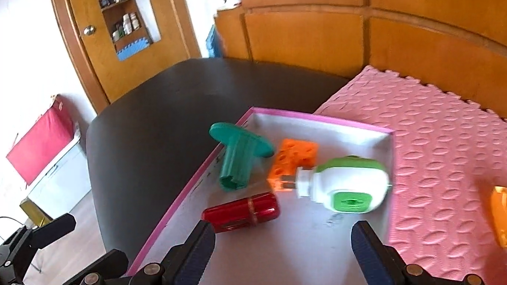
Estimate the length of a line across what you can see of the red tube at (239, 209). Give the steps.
True size ≈ 2.5 cm
Endpoints: (237, 200), (244, 226)
Apparent size = sqrt((244 - 237)^2 + (226 - 200)^2) = 27 px
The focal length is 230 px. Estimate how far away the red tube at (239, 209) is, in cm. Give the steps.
Depth = focal length * true size / apparent size = 230 * 2.5 / 27 = 21.3 cm
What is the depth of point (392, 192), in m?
0.185
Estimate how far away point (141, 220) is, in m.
0.266
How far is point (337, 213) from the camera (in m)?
0.210
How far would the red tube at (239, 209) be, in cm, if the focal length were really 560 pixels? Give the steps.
Depth = focal length * true size / apparent size = 560 * 2.5 / 27 = 51.9 cm
